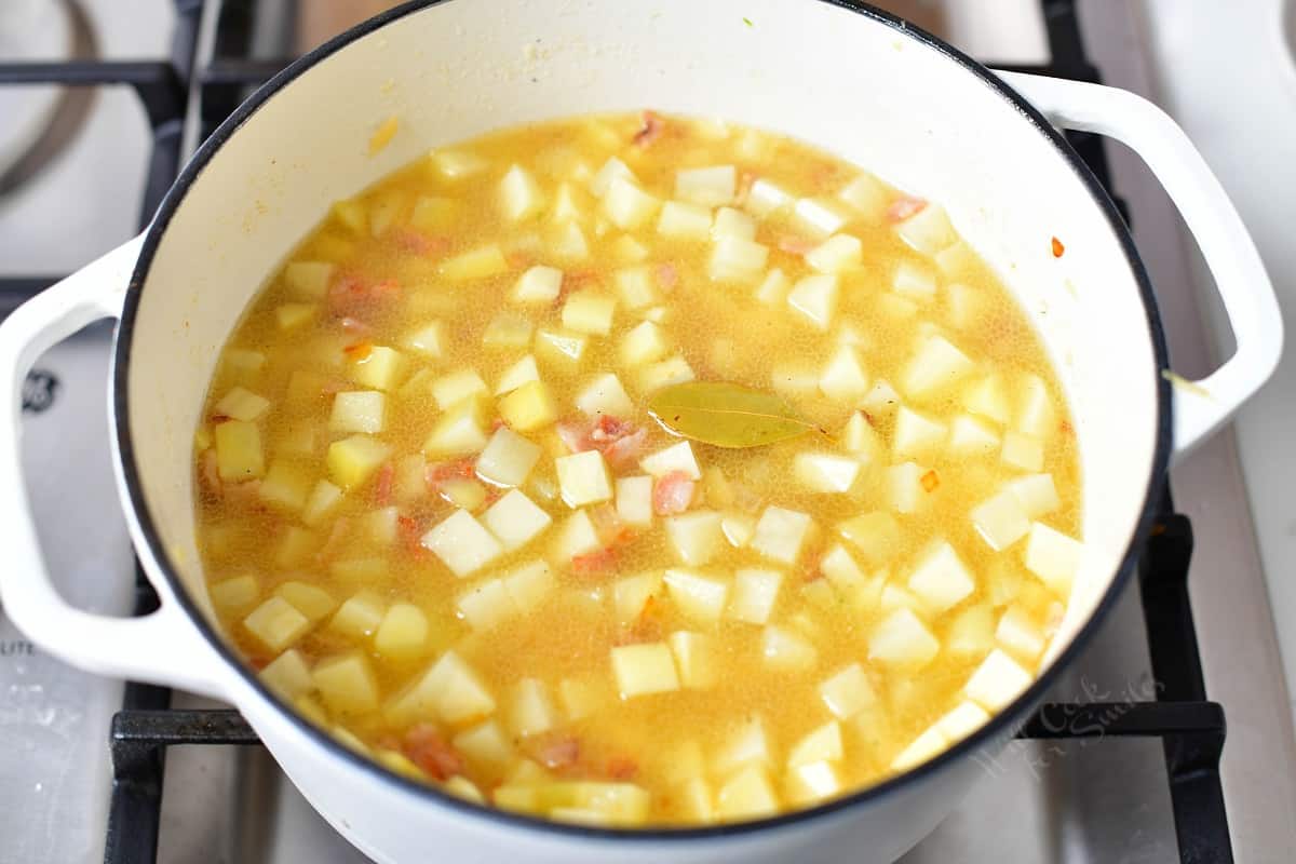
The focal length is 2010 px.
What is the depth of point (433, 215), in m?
0.60
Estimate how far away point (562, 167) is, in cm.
61.0
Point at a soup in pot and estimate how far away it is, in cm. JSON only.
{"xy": [635, 474], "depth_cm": 54.2}
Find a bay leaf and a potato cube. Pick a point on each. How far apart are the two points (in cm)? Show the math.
Bay leaf: pixel (726, 415), depth ≈ 55.0 cm
Potato cube: pixel (461, 543), depth ≈ 52.8 cm
Difference across the image ≈ 7.8 cm
Depth difference = 55.0 - 52.8 = 2.2 cm
Distance = √(difference across the image² + depth difference²) = √(7.8² + 2.2²) = 8.1 cm
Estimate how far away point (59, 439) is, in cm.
59.1
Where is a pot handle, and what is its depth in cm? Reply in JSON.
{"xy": [1204, 229], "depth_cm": 49.7}
